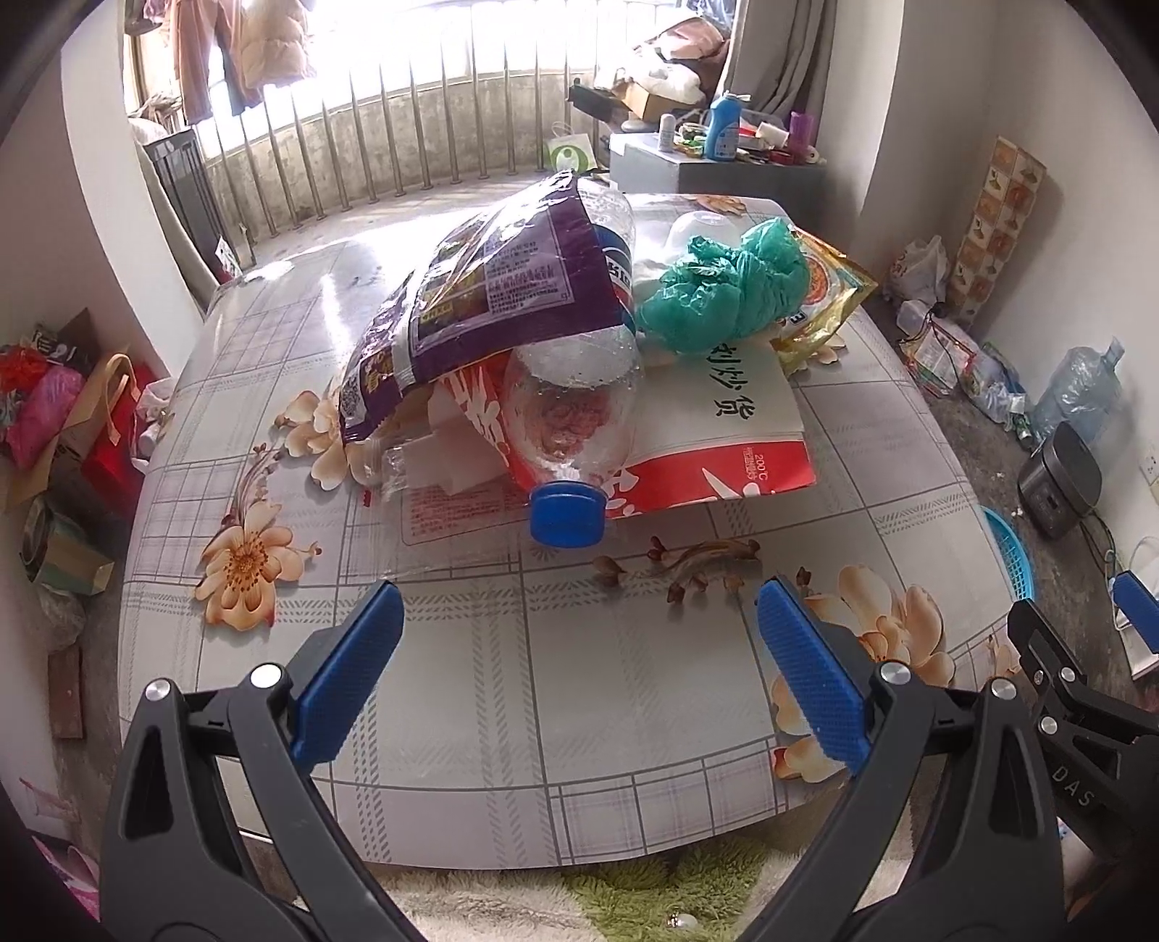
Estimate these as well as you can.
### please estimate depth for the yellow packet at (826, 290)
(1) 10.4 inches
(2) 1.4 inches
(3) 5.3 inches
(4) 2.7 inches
1

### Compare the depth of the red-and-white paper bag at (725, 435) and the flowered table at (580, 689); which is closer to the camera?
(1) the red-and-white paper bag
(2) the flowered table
2

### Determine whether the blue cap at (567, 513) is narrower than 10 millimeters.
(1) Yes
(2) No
2

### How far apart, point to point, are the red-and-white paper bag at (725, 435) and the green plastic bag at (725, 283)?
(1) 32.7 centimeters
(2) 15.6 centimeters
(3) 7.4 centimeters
3

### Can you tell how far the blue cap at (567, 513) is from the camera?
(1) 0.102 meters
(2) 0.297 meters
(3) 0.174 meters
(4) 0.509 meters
3

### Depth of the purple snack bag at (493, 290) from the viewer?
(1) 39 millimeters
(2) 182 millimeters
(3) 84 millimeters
2

